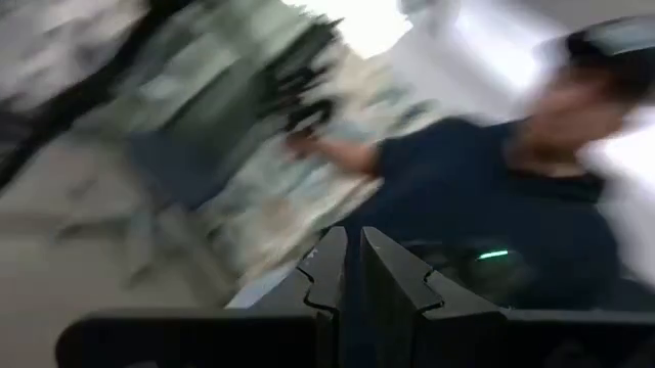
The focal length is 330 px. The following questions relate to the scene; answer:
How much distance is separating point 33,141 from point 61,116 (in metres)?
0.08

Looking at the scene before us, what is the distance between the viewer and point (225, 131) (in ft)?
6.95

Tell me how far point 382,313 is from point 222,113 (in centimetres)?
223.9

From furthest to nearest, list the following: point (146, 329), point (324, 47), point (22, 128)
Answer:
point (324, 47)
point (22, 128)
point (146, 329)

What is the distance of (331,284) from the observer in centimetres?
6.7

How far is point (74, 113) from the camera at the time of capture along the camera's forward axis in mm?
734

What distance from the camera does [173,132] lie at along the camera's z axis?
214.2cm

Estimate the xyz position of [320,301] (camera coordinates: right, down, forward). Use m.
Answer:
(-0.002, 0.021, 0.061)

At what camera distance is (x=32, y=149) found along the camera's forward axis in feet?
2.23

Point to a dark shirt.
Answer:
[491,184]

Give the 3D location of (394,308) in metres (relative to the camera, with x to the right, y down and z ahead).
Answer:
(0.014, 0.026, 0.071)

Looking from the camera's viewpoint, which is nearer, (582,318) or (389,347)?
(582,318)

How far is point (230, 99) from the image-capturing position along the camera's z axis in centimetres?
216.6

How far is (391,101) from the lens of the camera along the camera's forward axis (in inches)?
87.99

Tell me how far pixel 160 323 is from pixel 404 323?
46 millimetres

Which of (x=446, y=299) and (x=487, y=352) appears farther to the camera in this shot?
(x=446, y=299)

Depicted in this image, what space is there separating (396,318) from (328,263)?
0.02 m

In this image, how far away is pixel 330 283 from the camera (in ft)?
0.22
